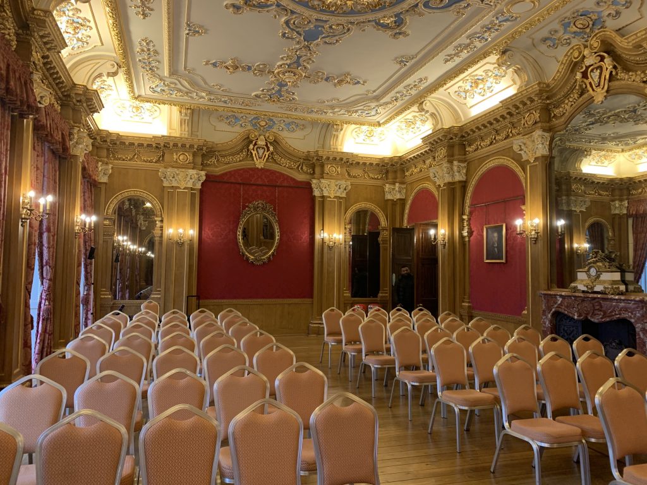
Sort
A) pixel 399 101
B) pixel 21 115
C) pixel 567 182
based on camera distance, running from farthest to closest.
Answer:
pixel 399 101
pixel 567 182
pixel 21 115

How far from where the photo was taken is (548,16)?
652 cm

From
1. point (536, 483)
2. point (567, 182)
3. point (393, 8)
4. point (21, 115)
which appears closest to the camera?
point (536, 483)

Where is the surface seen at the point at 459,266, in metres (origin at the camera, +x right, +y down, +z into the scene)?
(2.88, 0.50, 10.30)

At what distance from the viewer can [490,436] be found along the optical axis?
16.2ft

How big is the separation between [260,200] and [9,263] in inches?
286

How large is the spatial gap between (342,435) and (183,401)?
4.28 ft

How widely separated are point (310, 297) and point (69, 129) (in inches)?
270

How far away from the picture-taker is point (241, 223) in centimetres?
1205

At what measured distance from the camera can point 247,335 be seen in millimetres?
5582

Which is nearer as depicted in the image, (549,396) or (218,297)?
(549,396)

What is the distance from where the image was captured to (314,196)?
12.7 metres

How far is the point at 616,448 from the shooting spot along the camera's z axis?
10.6 feet

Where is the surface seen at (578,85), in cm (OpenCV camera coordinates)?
(389, -240, 741)

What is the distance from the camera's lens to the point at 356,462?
2.81 m

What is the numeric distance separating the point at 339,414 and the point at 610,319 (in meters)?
5.41

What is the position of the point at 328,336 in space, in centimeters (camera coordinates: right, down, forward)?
(8, 165, 846)

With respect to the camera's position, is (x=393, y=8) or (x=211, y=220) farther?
(x=211, y=220)

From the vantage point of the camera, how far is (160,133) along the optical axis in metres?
11.6

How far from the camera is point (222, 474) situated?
3.16 m

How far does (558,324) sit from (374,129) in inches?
280

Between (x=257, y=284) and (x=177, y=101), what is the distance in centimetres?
470
